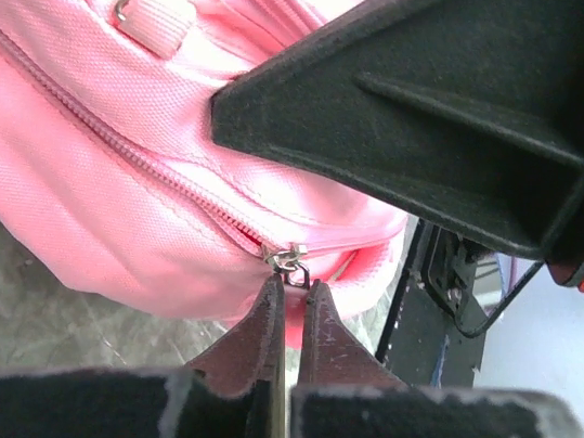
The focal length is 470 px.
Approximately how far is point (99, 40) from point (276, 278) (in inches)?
2.85

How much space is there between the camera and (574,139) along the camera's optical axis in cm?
9.0

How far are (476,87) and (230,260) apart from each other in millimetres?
78

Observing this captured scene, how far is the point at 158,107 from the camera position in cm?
10.8

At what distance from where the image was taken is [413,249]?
1.328ft

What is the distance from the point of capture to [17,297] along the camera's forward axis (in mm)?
191

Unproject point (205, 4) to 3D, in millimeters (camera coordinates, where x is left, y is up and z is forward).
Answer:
(22, 56, 126)

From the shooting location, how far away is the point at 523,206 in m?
0.103

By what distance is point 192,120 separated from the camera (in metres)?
0.112

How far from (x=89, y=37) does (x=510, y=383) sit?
0.495 metres

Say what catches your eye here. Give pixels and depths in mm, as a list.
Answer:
- metal zip slider (285, 260): 136 mm

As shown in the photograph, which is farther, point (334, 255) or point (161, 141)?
point (334, 255)

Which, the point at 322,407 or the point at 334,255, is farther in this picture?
the point at 334,255

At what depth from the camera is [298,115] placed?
105 mm

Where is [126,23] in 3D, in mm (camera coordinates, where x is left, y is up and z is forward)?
(35, 42, 103)

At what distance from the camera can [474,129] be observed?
0.302ft

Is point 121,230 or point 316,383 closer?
point 316,383
